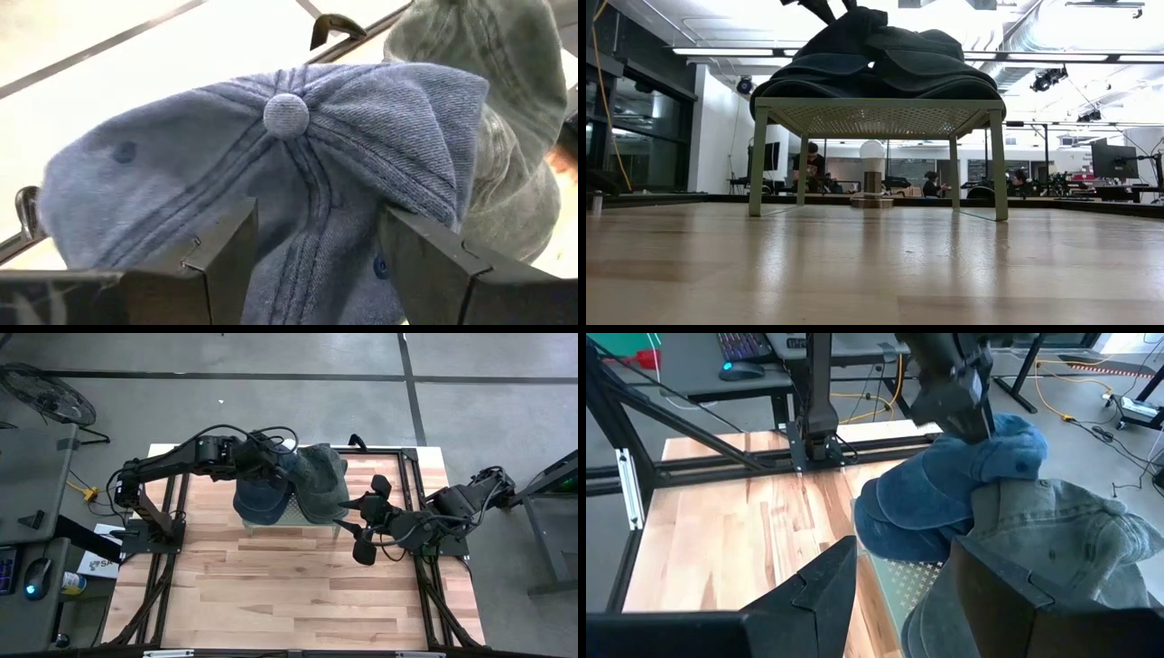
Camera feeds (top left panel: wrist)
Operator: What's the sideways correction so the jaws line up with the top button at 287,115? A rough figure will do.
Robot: Left 1 cm
